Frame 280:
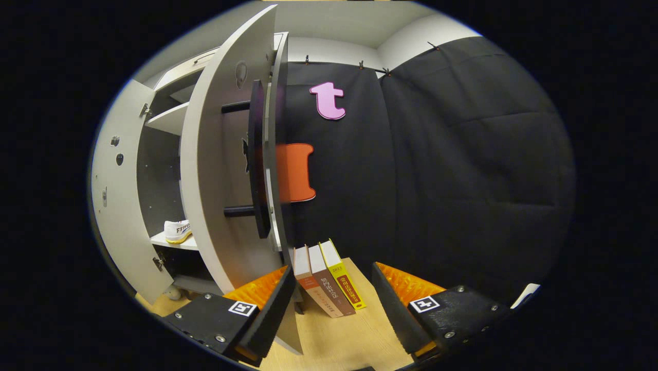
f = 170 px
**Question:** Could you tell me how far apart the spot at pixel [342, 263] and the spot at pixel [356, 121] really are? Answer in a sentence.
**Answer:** It's about 82.4 centimeters.

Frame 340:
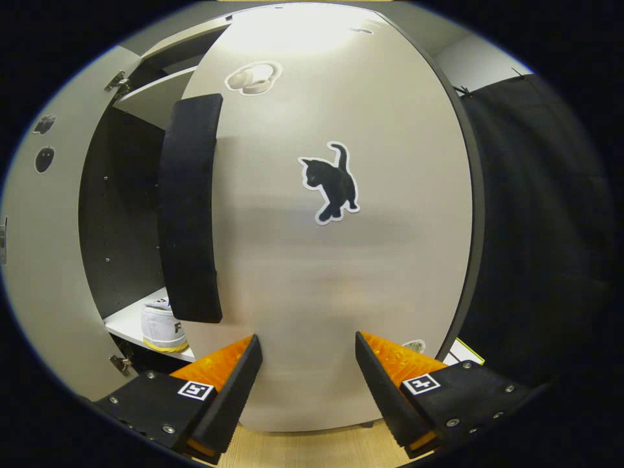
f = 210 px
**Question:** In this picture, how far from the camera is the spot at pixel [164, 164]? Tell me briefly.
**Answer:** 9.3 centimeters from the camera.

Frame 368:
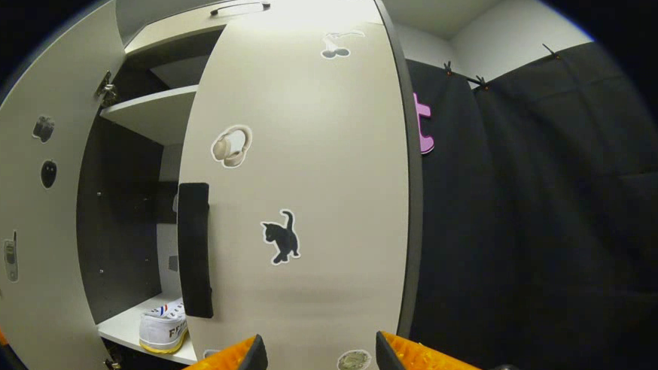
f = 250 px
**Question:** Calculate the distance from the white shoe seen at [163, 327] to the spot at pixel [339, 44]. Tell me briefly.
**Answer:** 55.4 centimeters

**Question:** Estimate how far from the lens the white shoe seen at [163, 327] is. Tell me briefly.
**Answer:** About 24.8 centimeters.

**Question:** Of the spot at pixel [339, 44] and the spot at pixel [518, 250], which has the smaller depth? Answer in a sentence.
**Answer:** Pretty sure it's the spot at pixel [339, 44].

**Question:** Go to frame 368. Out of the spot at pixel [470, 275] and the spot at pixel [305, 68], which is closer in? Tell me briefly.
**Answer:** the spot at pixel [305, 68]

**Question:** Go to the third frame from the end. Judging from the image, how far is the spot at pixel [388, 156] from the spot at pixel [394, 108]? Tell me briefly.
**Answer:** Roughly 37.6 centimeters.

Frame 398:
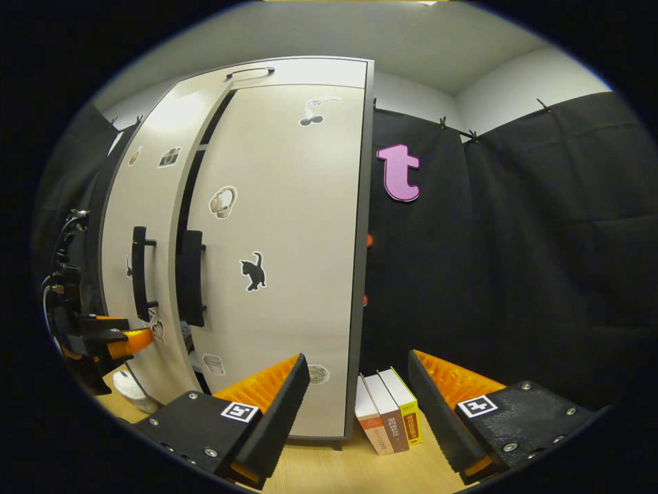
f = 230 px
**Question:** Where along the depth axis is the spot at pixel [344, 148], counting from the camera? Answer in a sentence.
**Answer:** That's 30.8 centimeters.

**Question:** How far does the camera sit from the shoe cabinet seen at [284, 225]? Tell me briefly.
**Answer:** Maybe 28.9 centimeters.

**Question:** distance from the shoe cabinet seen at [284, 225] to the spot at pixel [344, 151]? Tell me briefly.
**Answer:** Estimated: 15.8 centimeters.

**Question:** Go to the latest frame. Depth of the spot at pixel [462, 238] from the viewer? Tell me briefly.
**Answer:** Roughly 87.6 centimeters from the viewpoint.

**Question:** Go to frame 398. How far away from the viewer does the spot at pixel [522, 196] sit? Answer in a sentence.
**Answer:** The depth is 62.1 centimeters.

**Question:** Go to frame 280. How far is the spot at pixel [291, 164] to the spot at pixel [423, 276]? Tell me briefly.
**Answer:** About 99.2 centimeters.

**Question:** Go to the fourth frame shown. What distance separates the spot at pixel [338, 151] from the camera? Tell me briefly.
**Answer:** 30.6 centimeters.

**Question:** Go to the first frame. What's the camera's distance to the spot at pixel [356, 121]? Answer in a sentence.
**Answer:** It's about 85.8 centimeters away.

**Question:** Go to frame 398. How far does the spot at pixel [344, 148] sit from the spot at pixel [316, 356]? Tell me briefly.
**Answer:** Roughly 36.1 centimeters in a straight line.

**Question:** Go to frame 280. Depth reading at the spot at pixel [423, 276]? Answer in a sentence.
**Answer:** The camera is 68.1 centimeters from the spot at pixel [423, 276].

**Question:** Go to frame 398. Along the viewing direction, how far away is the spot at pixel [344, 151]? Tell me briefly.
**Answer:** Approximately 30.7 centimeters.

